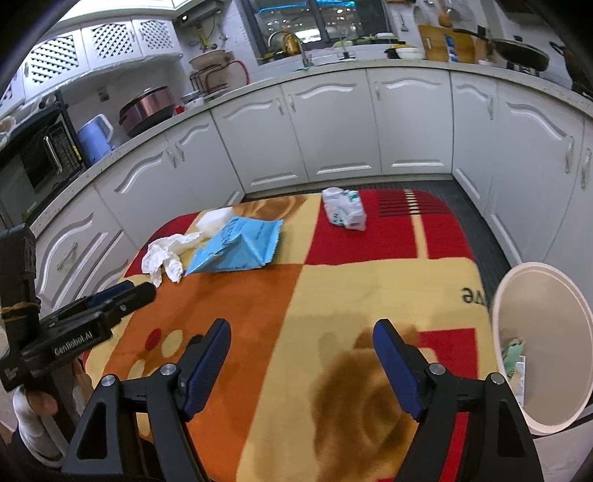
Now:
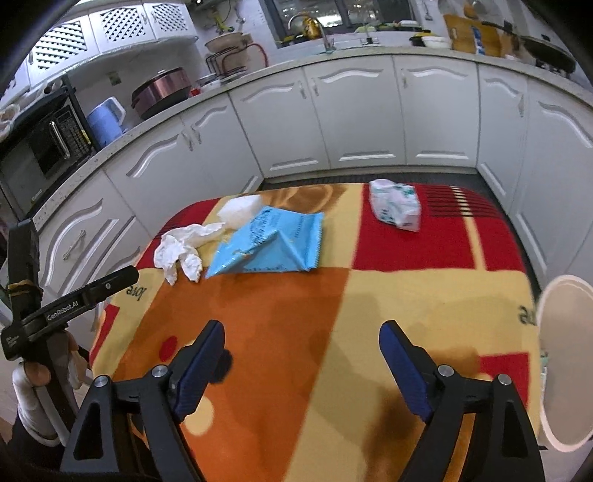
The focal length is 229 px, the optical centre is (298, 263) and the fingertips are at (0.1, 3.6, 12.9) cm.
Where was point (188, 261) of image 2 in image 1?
[171, 266]
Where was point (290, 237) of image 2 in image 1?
[251, 240]
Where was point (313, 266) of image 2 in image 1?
[269, 262]
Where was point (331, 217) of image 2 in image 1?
[292, 223]
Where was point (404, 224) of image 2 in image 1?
[351, 225]
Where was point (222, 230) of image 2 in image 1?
[200, 238]
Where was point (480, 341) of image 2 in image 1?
[421, 319]
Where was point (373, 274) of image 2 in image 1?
[322, 267]
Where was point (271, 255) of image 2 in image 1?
[237, 256]
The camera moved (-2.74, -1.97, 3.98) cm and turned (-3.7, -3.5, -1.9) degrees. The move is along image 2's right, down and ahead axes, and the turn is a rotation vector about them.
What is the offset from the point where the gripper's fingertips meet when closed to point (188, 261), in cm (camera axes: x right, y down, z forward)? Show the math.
In image 1: (171, 266)
Lens distortion: large, but it has little effect on this depth
Without the rotation = (171, 266) rotated by (3.7, 3.5, 1.9) degrees = (189, 247)
Shift in y = 247 - 261 = -14 px
Pixels from centre = 247 - 263 = -16 px
Depth = (focal length × move down - pixels from centre × move ahead) / shift = (229 × (-1.97) - (-16) × 3.98) / (-14) = (-451.13 - (-63.68)) / (-14) = -387.45 / (-14) = 27.7 cm
Right of the camera ≈ -14.5 cm
Down from the camera ≈ -0.3 cm
Offset = (right, down, depth) - fingertips = (-14.5, -0.3, 27.7) - (0.1, 3.6, 12.9) = (-14.6, -3.9, 14.8) cm
Between the fingers? no
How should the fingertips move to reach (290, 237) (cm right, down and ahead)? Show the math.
In image 1: (251, 240)
Lens distortion: small
Without the rotation = (251, 240) rotated by (3.7, 3.5, 1.9) degrees = (266, 224)
Shift in x = 266 - 290 = -24 px
Pixels from centre = 266 - 298 = -32 px
Depth = (focal length × move right - pixels from centre × move ahead) / shift = (229 × (-2.74) - (-32) × 3.98) / (-24) = (-627.46 - (-127.36)) / (-24) = -500.1 / (-24) = 20.8 cm
Right of the camera = (x - centre x) × depth / focal length = (290 - 298) × 20.8 / 229 = -0.7 cm
Down from the camera = (y - centre y) × depth / focal length = (237 - 263) × 20.8 / 229 = -2.4 cm
Offset = (right, down, depth) - fingertips = (-0.7, -2.4, 20.8) - (0.1, 3.6, 12.9) = (-0.8, -6.0, 7.9) cm
Between the fingers? no
